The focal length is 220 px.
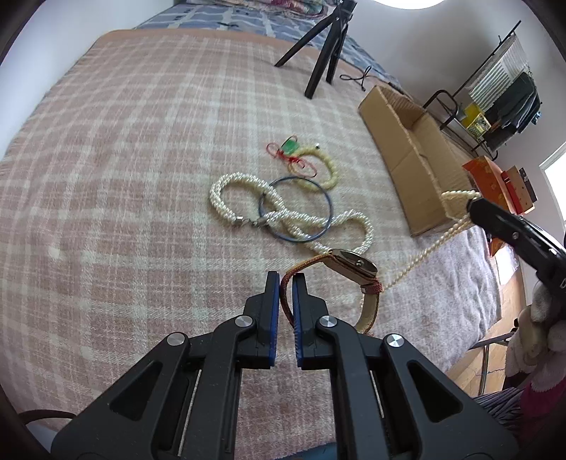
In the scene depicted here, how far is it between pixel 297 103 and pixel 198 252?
25.7 cm

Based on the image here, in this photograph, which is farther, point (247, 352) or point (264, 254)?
point (264, 254)

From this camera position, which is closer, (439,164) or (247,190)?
(247,190)

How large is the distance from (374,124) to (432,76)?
84.18 inches

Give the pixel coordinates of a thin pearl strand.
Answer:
[424,249]

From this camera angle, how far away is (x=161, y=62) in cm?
24.5

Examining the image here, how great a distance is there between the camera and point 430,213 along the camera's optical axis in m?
0.224

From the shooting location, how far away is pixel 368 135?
0.317 metres

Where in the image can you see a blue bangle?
(330, 208)

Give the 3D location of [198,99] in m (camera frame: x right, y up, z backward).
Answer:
(-0.109, 0.159, -0.231)

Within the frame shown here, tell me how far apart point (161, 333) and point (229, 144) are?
0.617ft

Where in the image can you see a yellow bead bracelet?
[331,169]

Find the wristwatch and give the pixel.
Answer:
[352, 267]

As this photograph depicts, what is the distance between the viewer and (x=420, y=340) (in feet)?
0.642

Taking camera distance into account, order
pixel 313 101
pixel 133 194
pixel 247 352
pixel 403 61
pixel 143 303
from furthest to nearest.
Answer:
pixel 403 61, pixel 313 101, pixel 133 194, pixel 143 303, pixel 247 352

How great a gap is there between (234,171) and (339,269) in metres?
0.139

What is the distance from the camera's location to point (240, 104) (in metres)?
0.249

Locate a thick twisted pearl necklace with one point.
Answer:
(226,198)

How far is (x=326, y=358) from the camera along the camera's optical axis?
0.217ft

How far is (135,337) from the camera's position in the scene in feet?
0.384

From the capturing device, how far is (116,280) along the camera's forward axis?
0.128 meters

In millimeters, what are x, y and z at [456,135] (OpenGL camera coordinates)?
(2131, 1089, -1892)
